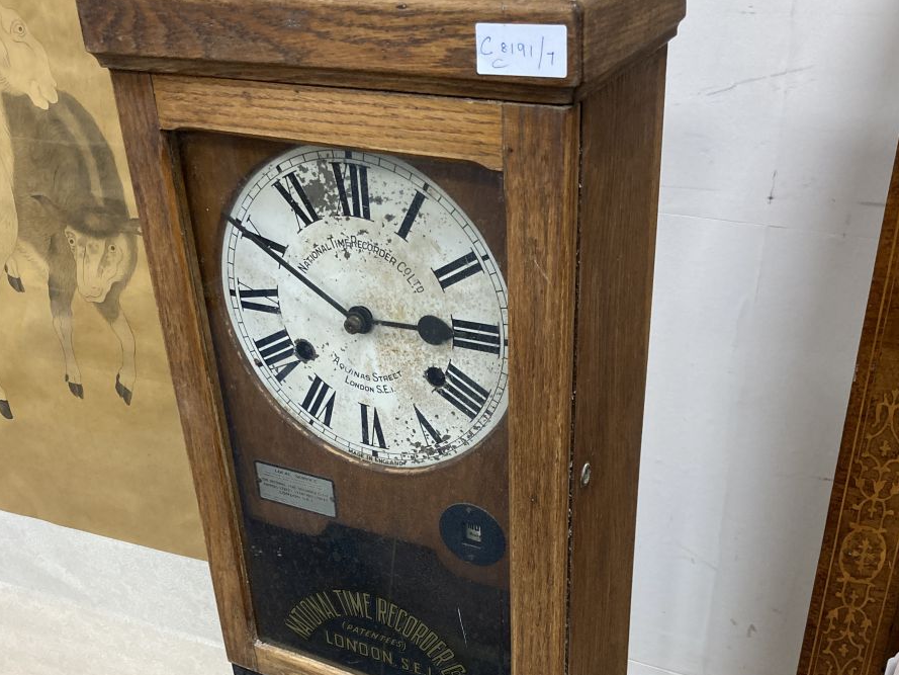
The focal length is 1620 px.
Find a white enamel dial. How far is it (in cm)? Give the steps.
Pixel: (368, 305)
Opposite edges: (271, 161), (465, 450)
Size in pixels = √((465 − 271)² + (450 − 161)²) = 348 px
Real size ≈ 24.1 cm
Depth = focal length × real size / size in pixels = 1620 × 24.1 / 348 = 112.2 cm
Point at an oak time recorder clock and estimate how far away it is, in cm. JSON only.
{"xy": [407, 471], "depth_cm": 119.2}
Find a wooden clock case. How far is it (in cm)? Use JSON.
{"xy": [548, 434], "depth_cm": 109.4}
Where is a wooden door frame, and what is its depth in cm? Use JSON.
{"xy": [534, 366], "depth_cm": 107.1}
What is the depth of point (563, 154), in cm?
99.2
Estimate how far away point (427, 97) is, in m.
1.011
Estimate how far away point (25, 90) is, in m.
1.460
